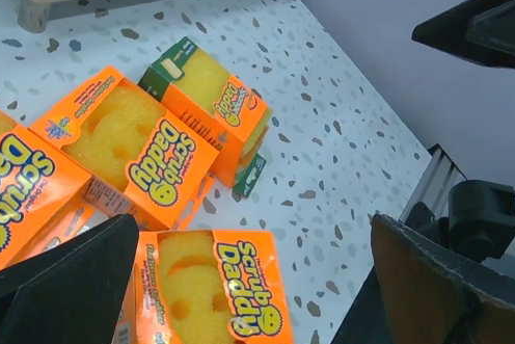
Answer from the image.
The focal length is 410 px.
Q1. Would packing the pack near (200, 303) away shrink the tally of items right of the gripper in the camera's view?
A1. No.

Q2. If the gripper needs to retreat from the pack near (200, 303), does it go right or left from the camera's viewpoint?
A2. Right.

